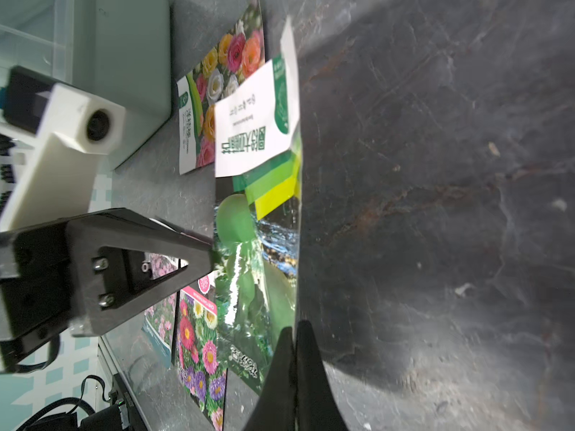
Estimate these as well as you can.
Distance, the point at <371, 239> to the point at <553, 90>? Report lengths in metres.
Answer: roughly 0.095 metres
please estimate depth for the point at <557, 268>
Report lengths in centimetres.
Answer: 9.0 centimetres or so.
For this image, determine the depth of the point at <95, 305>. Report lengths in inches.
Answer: That's 6.0 inches.
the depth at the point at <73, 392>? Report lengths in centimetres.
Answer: About 65.3 centimetres from the camera.
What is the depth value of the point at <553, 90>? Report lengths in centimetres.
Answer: Approximately 9.0 centimetres.
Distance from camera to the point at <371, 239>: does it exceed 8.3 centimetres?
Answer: yes
